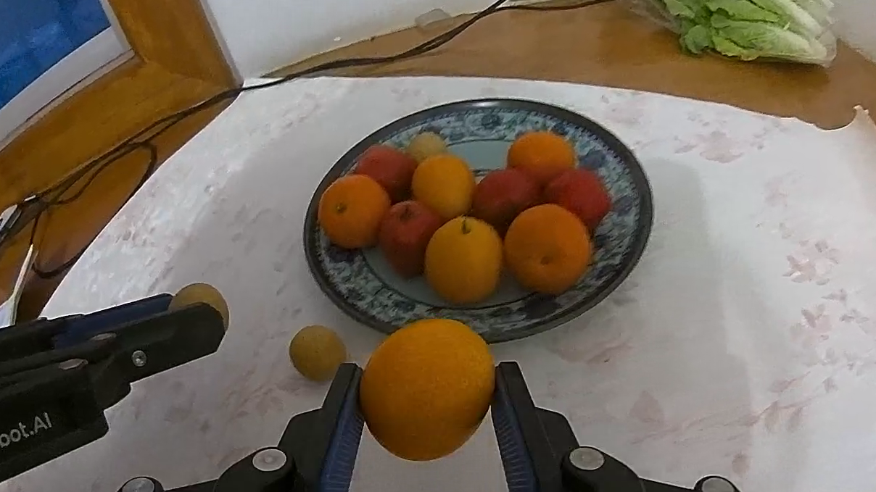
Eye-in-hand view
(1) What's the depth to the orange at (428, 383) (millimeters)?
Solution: 104 millimeters.
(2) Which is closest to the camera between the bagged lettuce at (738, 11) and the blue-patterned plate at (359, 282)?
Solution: The blue-patterned plate.
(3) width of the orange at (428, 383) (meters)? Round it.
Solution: 0.03 meters.
